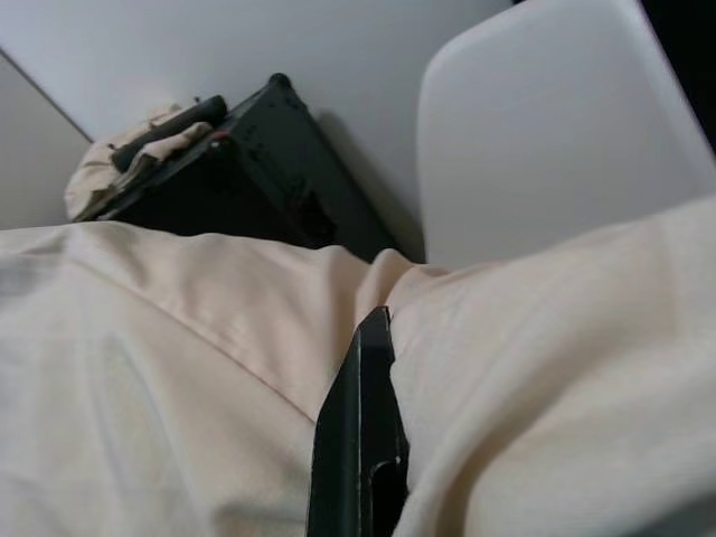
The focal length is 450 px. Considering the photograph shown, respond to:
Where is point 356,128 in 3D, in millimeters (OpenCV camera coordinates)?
(-4, -288, 959)

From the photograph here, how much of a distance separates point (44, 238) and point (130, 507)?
0.309 ft

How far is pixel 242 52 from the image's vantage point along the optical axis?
0.920m

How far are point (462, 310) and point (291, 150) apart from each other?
785 millimetres

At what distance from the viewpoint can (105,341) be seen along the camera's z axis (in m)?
0.125

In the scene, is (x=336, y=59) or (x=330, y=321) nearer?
(x=330, y=321)

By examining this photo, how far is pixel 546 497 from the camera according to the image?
61 millimetres

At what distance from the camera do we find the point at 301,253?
0.151 metres

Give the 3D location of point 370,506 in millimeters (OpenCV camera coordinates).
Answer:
(2, 33, 61)

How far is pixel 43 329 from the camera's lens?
13.7 cm

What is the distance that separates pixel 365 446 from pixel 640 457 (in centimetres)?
3.6

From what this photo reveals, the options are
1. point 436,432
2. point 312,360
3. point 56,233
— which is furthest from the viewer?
point 56,233

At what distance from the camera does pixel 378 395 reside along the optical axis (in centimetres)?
7.1

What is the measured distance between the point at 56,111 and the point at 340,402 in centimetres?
112.6

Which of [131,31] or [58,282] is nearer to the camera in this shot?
[58,282]

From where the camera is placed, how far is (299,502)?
84 mm

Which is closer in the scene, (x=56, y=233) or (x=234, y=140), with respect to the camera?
(x=56, y=233)

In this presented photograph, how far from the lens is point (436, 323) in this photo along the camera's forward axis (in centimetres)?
7.5

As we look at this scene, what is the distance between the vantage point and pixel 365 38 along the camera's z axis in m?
0.862

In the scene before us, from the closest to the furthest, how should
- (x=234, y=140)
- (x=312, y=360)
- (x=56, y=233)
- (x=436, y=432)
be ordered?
(x=436, y=432), (x=312, y=360), (x=56, y=233), (x=234, y=140)

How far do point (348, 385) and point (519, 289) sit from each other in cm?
3.2

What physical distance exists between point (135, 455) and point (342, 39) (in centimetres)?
90.1

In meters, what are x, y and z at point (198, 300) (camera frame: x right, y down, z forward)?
(-0.045, 0.010, 0.127)
